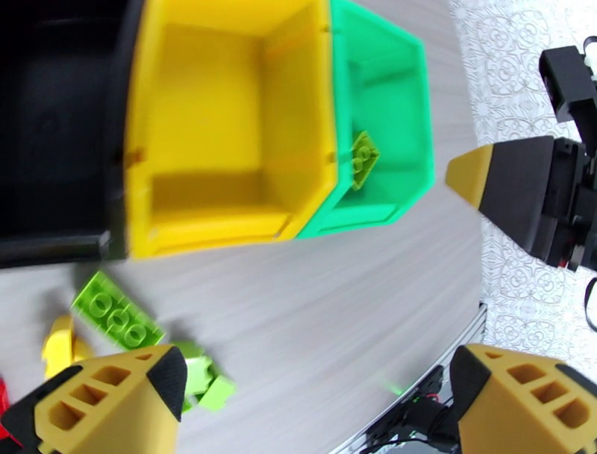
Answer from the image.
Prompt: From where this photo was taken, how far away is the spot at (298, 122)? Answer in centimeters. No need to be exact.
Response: 20 cm.

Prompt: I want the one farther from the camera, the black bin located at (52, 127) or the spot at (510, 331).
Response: The spot at (510, 331).

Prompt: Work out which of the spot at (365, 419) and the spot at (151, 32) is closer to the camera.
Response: The spot at (151, 32).

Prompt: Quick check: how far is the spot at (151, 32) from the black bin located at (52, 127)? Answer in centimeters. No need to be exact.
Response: 10 cm.

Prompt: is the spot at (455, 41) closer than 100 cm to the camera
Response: Yes.

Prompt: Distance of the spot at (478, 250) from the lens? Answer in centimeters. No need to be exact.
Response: 55 cm.

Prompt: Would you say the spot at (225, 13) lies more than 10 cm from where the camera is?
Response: Yes.

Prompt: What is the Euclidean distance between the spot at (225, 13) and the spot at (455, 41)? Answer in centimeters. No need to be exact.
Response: 48 cm.

